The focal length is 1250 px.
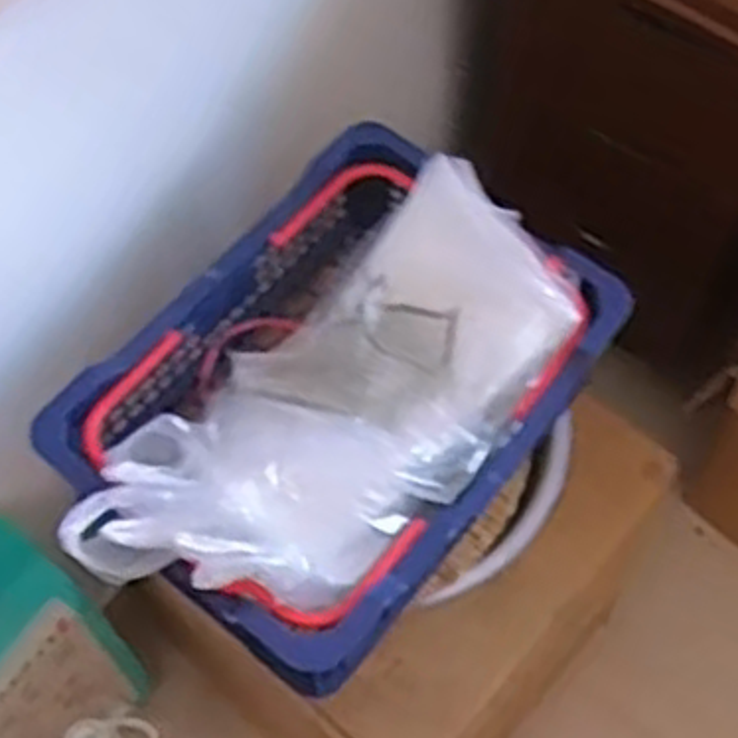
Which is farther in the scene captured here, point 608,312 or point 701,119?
point 701,119

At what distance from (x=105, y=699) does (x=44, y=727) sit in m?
0.066

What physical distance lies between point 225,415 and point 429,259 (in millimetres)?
190

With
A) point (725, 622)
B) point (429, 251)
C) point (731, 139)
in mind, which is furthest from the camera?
point (725, 622)

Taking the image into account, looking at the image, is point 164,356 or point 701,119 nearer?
point 164,356

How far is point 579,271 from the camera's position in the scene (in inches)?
36.64

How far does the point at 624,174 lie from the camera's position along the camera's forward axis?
1.367 m

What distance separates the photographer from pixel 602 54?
1.303 m

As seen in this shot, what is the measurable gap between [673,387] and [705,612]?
11.45 inches

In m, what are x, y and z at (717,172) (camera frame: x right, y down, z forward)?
(0.374, -0.210, 1.313)

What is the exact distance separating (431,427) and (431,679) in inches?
10.52

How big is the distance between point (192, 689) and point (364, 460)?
0.710 m

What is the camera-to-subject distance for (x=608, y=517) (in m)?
1.102

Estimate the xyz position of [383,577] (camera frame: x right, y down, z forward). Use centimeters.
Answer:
(1.0, 13.6, 83.9)

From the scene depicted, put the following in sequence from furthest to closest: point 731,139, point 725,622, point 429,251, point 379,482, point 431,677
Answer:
point 725,622, point 731,139, point 431,677, point 429,251, point 379,482

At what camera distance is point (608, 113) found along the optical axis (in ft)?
4.402

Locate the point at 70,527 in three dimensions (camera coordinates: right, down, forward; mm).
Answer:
(-181, 96, 786)

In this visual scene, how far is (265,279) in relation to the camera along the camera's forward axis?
3.344 ft

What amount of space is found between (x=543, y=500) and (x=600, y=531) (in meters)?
0.131

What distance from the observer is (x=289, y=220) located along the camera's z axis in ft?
3.206

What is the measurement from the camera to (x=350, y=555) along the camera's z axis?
854 millimetres

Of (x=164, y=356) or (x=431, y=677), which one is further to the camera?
(x=431, y=677)

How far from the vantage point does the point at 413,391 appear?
0.907m
